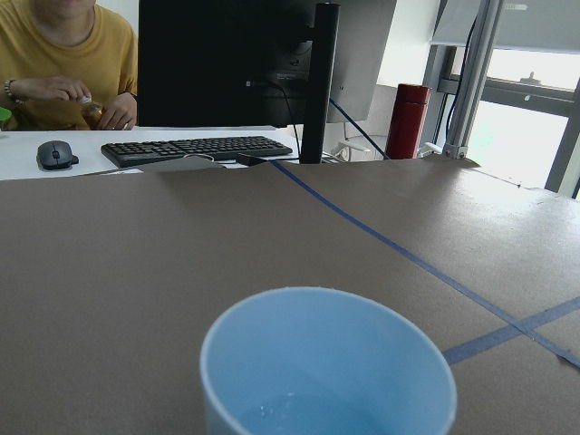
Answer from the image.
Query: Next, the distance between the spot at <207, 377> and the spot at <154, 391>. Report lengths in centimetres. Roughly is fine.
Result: 11 centimeters
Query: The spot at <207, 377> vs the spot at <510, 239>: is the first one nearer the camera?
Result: Yes
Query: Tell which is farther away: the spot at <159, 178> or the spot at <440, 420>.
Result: The spot at <159, 178>
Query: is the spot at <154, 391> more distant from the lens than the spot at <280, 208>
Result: No
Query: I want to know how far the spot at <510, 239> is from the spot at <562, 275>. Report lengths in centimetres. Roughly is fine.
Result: 8 centimeters
